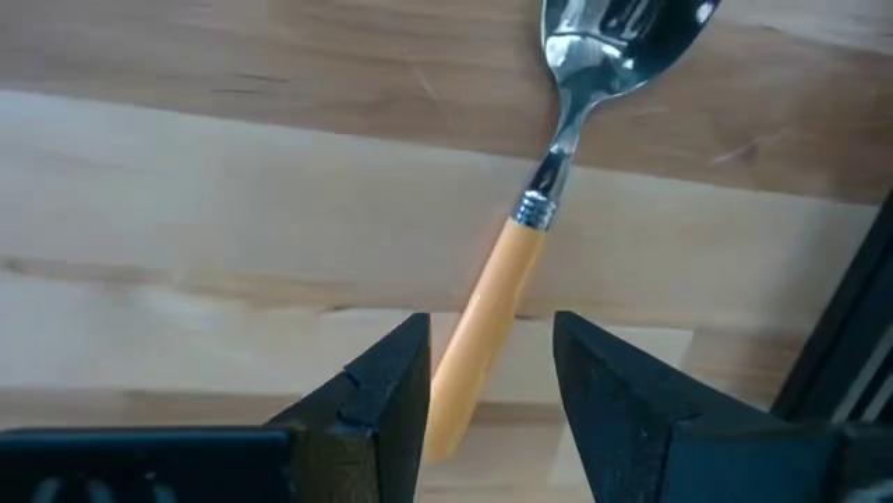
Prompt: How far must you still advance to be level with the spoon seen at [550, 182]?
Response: About 0.035 metres

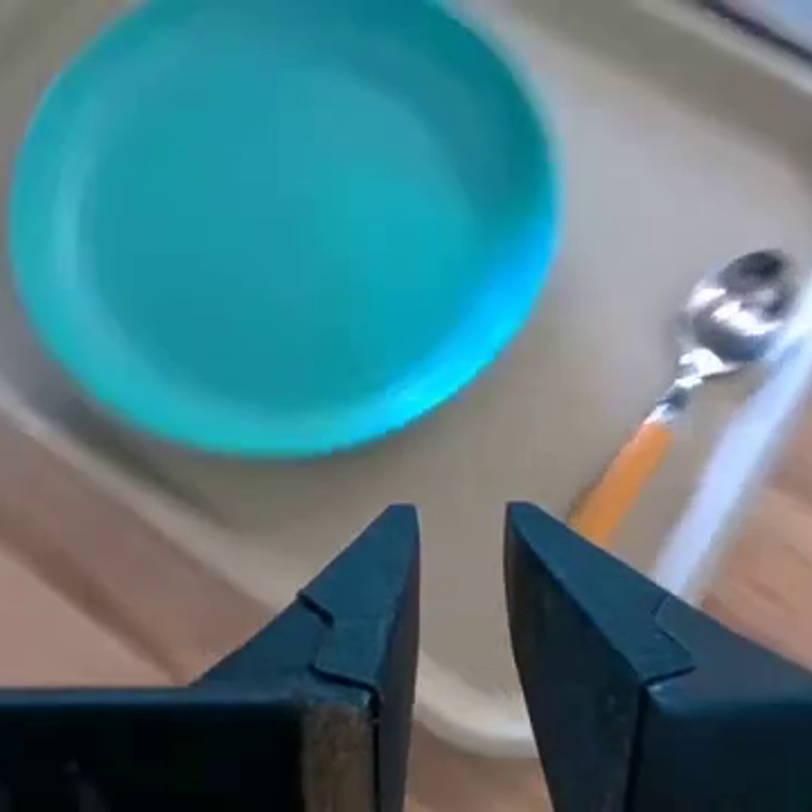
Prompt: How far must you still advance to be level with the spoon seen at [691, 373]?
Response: About 0.228 metres

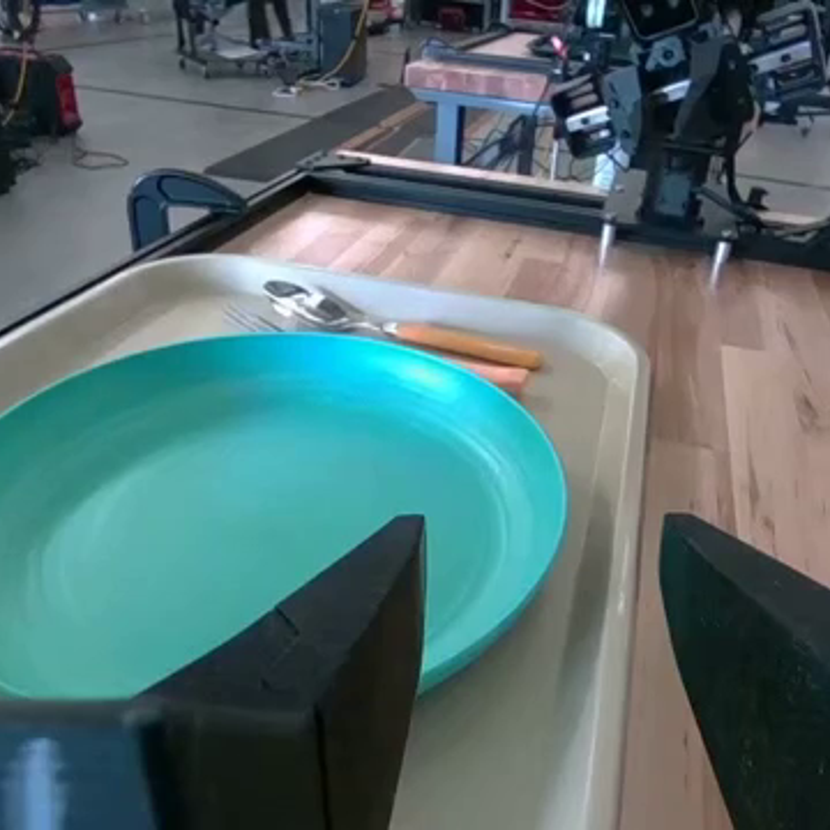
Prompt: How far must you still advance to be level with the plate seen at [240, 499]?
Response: About 0.210 metres

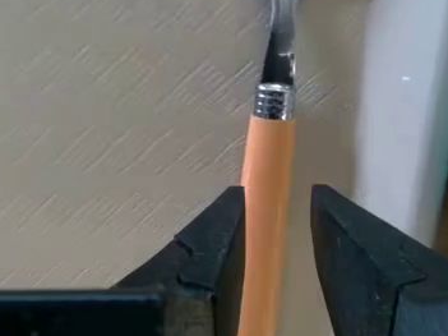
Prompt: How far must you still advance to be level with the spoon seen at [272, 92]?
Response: About 0.021 metres

